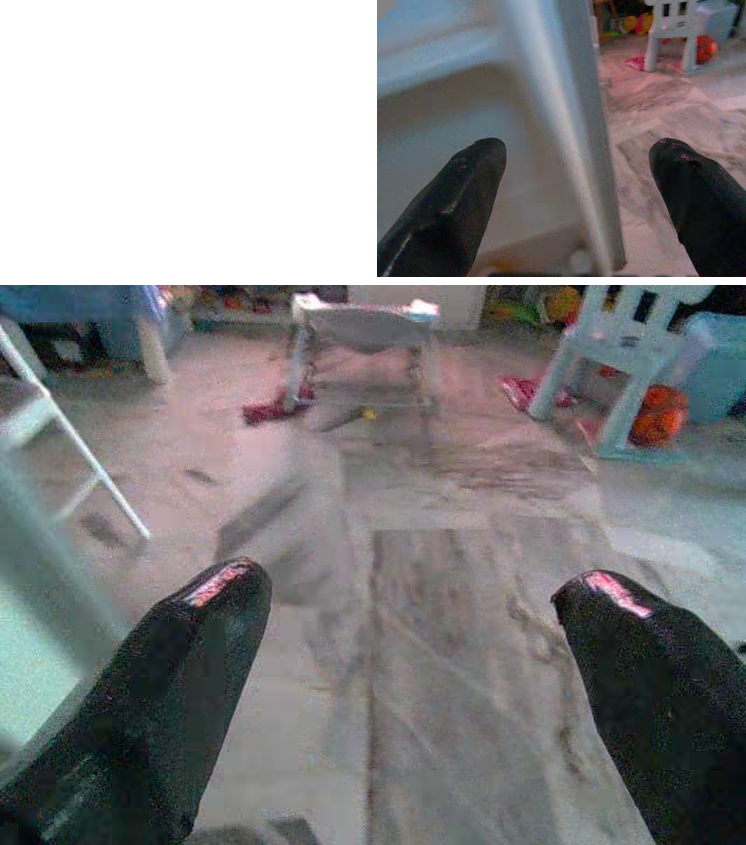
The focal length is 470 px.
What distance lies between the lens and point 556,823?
756 mm

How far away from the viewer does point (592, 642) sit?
0.296ft

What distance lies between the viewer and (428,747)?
823 millimetres

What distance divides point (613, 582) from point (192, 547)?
1.096m

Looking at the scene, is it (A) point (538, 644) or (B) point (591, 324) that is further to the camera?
(B) point (591, 324)

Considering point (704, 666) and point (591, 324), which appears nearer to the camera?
point (704, 666)

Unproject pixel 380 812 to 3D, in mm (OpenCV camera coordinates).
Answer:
(9, 402, 747)

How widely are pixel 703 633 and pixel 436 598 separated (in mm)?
975

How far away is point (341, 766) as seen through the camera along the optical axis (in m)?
0.792

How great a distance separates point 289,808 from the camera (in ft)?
2.436

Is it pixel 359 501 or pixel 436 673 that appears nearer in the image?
pixel 436 673

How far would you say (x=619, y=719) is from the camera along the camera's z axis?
83 mm

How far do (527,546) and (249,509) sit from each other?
2.292ft

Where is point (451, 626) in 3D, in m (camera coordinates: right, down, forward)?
(0.161, 0.140, 0.993)

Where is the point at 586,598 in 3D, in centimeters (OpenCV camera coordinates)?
(4.2, 0.8, 9.3)

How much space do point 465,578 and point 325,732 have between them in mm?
469

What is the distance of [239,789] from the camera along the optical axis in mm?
755

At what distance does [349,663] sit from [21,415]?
2.291 ft

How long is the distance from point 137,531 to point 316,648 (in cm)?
53.5

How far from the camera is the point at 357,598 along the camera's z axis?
40.27 inches

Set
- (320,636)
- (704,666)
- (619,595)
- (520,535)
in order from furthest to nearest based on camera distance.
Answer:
1. (520,535)
2. (320,636)
3. (619,595)
4. (704,666)

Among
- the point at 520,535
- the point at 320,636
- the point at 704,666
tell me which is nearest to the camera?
the point at 704,666

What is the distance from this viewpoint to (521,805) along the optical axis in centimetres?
77.0
